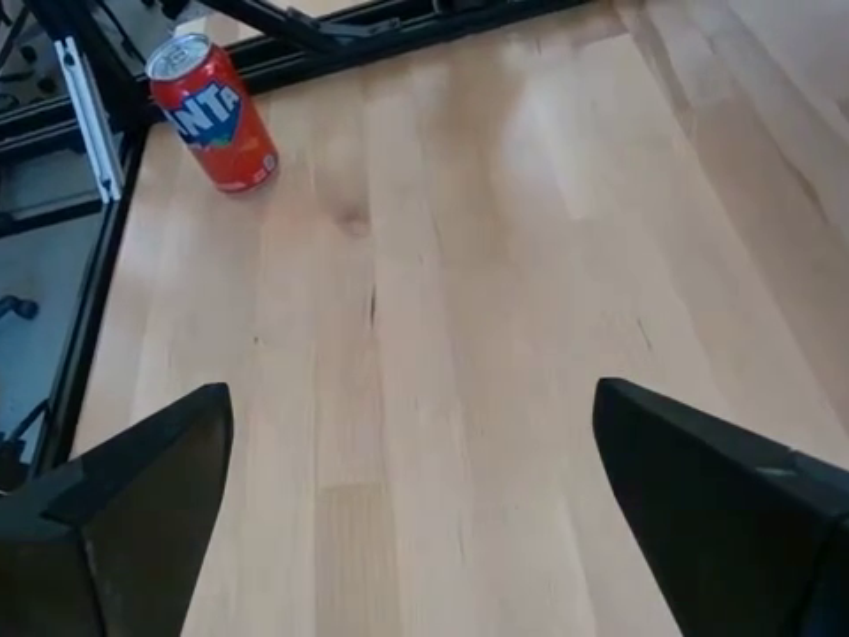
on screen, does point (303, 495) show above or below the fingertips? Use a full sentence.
Point (303, 495) appears below the fingertips in the image.
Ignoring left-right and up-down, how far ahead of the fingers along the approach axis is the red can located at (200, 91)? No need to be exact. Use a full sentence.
The approach-axis offset between the TCP and the red can located at (200, 91) is 354 mm.
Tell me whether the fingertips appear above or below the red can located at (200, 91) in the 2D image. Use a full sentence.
In the 2D image, the fingertips are below the red can located at (200, 91).
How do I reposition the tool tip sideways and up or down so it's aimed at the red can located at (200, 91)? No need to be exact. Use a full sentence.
Getting the TCP in line with the red can located at (200, 91) takes 126 mm left and 63 mm up.
